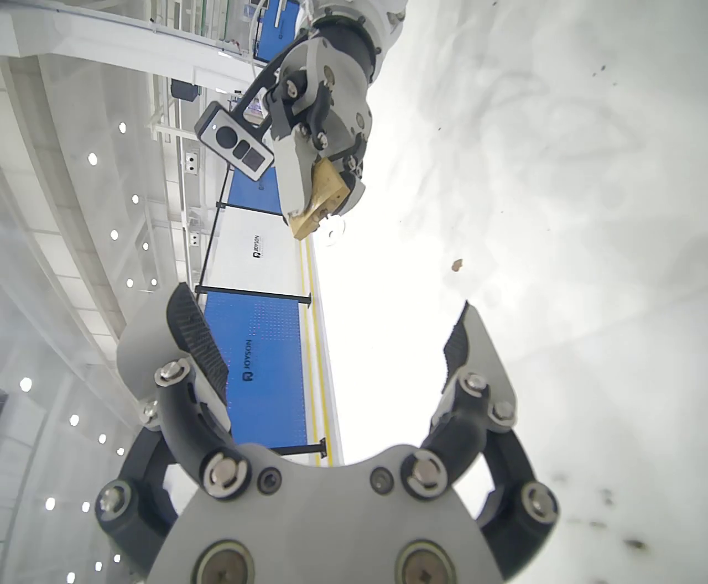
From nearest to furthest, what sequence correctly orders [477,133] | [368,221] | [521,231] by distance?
[521,231]
[477,133]
[368,221]

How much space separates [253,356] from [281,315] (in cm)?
53.6

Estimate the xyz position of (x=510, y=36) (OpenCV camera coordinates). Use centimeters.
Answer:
(16.1, -23.6, 21.8)

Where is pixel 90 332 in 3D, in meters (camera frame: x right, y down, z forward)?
(-4.682, 0.715, 4.827)

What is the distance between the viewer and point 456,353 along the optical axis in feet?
0.336

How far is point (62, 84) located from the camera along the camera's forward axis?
343.8 cm

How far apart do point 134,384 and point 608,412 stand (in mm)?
223

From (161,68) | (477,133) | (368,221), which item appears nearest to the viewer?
(477,133)

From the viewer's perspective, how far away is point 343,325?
503 millimetres

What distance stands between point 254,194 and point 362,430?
3973 millimetres

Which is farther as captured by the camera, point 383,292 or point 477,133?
point 383,292

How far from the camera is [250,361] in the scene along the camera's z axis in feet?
7.531

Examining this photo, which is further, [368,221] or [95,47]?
[95,47]

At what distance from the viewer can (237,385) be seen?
2.137 meters

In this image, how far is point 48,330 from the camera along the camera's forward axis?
12.126ft

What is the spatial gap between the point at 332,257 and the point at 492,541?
1.854 ft

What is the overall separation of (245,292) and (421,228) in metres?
2.632

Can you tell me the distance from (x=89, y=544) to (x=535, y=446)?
716.4 centimetres

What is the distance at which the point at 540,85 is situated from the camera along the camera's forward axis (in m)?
0.192

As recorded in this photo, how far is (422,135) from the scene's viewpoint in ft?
1.091

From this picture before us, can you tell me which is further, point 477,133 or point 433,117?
point 433,117

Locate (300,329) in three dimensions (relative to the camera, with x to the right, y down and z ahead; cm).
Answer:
(-34.9, 35.4, 267.8)

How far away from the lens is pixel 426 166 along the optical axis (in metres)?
0.319
